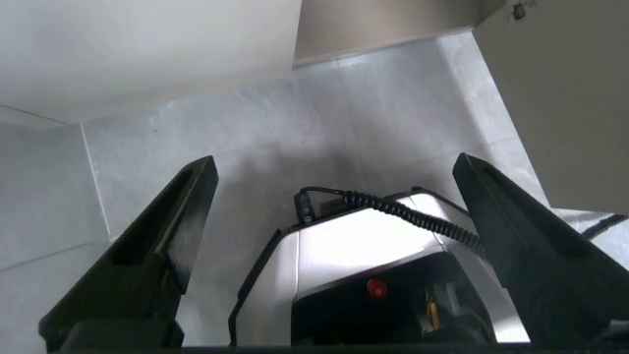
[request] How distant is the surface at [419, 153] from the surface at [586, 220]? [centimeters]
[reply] Roughly 46 centimeters.
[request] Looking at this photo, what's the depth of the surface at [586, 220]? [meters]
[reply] Roughly 0.77 meters.
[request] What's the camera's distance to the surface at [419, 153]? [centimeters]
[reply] Roughly 73 centimeters.
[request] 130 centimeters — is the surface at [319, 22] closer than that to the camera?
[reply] Yes.
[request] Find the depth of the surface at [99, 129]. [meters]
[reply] Roughly 0.65 meters.
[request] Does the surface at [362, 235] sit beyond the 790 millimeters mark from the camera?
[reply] No.
